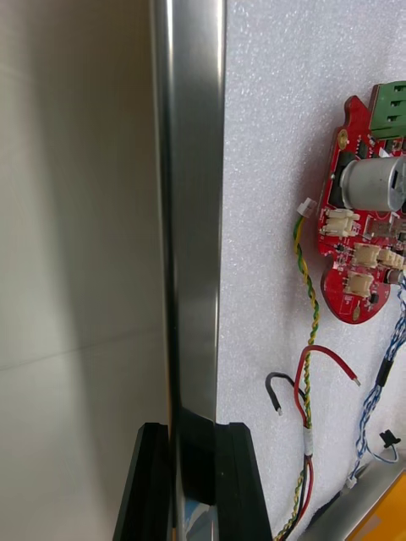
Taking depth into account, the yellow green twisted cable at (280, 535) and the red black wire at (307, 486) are 0.050 m apart.
